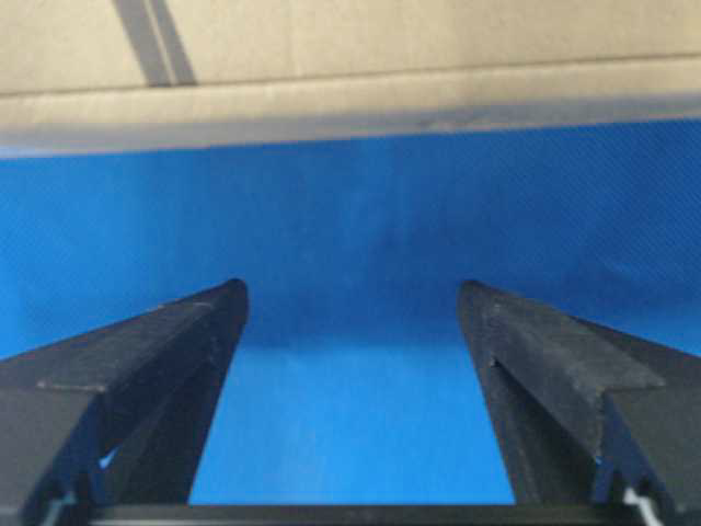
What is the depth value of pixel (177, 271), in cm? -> 19.1 centimeters
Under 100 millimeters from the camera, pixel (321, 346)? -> no
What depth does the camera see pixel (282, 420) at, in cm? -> 19.7 centimeters
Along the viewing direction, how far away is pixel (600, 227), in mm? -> 192 millimeters
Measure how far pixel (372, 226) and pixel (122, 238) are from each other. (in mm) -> 67 millimeters
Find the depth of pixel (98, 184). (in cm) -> 18.7 centimeters
